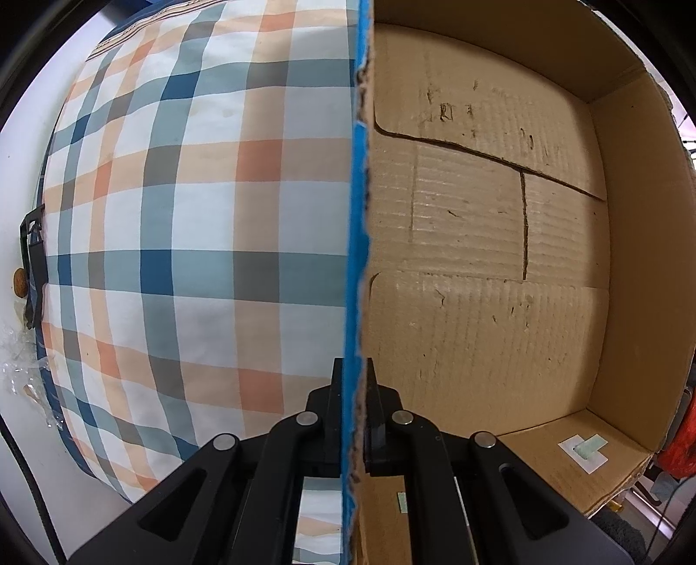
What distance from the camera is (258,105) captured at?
5.48 inches

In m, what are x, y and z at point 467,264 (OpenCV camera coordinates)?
(0.075, -0.019, 0.158)

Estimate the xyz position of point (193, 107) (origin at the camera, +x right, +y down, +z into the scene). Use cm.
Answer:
(-11.5, -13.9, 13.5)

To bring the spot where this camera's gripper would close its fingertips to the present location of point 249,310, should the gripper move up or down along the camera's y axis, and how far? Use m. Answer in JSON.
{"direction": "up", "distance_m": 0.025}

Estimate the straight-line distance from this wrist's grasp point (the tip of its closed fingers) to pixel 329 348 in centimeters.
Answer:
3.3

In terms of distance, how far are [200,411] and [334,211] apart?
0.170 m

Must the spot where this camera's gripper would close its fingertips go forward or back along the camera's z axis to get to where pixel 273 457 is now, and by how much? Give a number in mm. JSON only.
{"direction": "back", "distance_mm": 73}

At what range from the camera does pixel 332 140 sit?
0.478ft

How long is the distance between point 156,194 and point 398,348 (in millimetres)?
197

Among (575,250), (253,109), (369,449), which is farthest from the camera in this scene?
(575,250)

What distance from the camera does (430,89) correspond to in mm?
142

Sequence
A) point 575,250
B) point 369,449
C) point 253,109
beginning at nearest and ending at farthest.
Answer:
point 369,449 < point 253,109 < point 575,250

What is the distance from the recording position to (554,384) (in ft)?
0.555

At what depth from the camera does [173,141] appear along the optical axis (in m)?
0.138

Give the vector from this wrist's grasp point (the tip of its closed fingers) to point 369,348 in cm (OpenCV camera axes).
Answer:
(1.2, -0.3, 2.7)

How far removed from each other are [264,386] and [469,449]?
135 mm

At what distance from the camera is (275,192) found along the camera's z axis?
14.8 centimetres

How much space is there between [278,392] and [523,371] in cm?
17.9

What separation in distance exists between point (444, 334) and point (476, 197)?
0.093m

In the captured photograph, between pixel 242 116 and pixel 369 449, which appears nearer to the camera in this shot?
pixel 369 449

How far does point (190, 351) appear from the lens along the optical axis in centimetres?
15.7

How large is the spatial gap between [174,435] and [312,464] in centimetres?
18.4

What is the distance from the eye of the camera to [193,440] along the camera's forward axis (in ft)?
0.544

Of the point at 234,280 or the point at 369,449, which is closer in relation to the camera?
the point at 369,449

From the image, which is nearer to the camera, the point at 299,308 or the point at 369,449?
the point at 369,449

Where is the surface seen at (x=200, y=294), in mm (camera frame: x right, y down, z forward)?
(-96, -1, 153)

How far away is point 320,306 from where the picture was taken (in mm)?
158
